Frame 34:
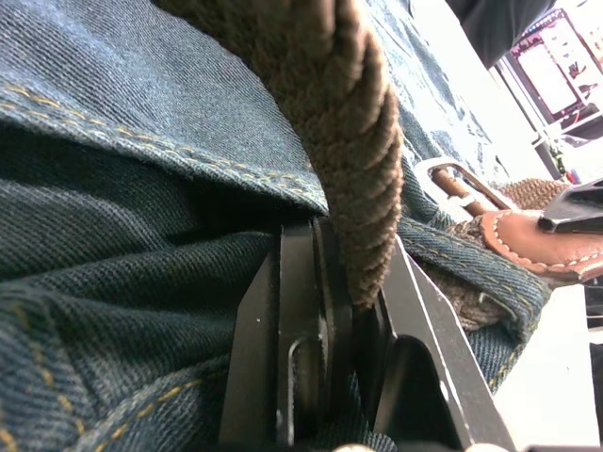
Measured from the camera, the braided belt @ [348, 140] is 5.2 cm away.
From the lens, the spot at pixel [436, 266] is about 9.7 cm away.
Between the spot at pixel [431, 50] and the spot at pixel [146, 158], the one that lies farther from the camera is the spot at pixel [431, 50].
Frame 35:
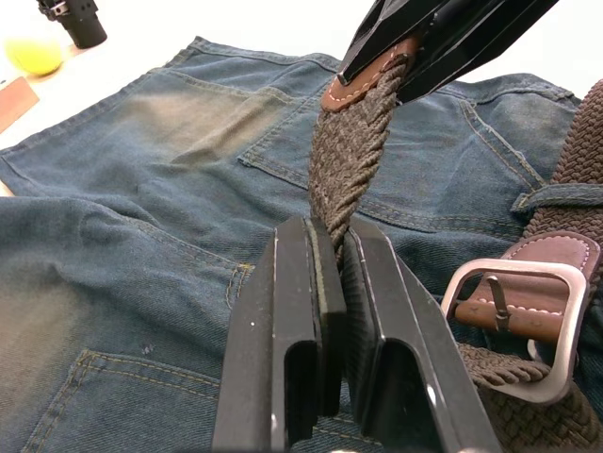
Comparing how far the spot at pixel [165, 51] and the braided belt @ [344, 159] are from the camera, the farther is the spot at pixel [165, 51].
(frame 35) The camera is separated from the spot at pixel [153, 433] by 18.4 cm.
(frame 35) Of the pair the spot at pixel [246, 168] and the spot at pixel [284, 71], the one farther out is the spot at pixel [284, 71].
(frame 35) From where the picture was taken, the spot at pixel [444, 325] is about 6.2 cm away.
